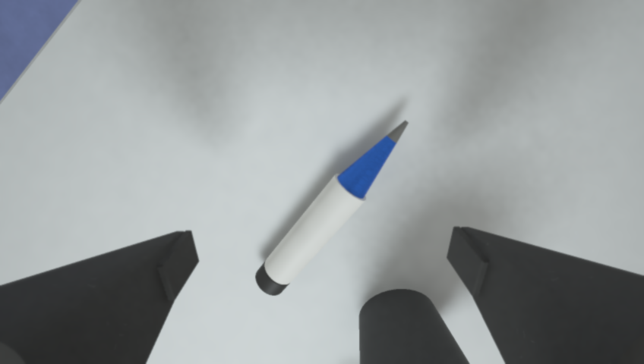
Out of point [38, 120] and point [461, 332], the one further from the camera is point [461, 332].
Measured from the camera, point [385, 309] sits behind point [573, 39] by 48 millimeters.
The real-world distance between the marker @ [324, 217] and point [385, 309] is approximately 76 millimeters.
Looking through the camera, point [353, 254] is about 152 millimeters away.
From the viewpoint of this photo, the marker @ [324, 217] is 120 millimeters away.
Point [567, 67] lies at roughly 109 millimeters from the camera.
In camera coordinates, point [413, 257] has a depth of 153 millimeters.
